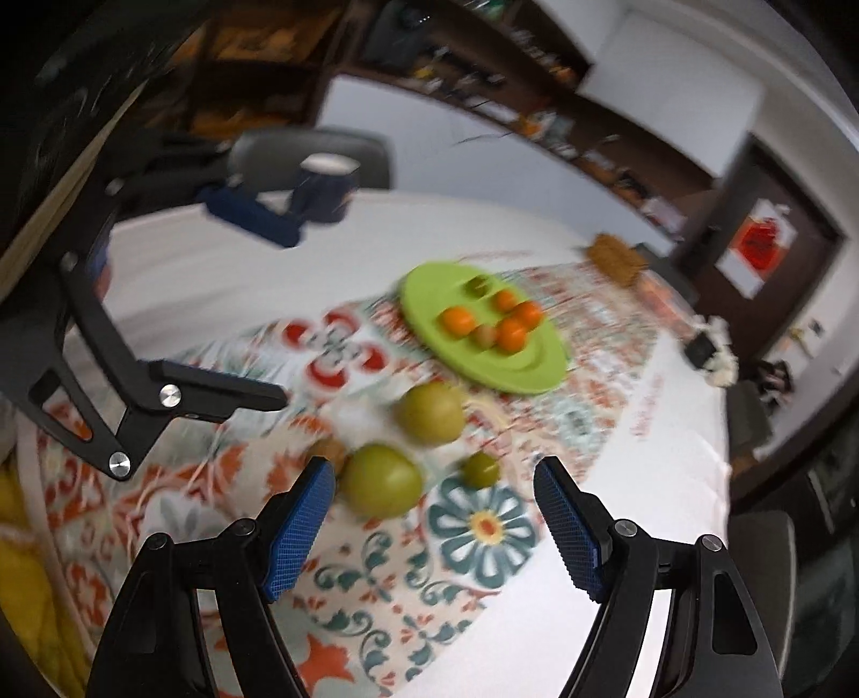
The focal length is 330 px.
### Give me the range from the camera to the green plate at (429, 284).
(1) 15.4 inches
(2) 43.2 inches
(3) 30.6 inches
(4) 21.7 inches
1

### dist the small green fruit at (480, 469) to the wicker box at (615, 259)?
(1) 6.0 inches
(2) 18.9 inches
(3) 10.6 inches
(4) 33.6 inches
4

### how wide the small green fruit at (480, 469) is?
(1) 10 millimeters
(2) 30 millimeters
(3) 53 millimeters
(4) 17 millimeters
2

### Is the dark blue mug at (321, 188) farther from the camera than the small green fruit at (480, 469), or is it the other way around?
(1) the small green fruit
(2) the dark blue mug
2

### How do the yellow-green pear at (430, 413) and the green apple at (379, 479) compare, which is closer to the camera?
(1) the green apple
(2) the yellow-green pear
1

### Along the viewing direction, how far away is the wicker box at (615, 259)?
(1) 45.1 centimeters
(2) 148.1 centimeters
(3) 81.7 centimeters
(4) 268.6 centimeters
3

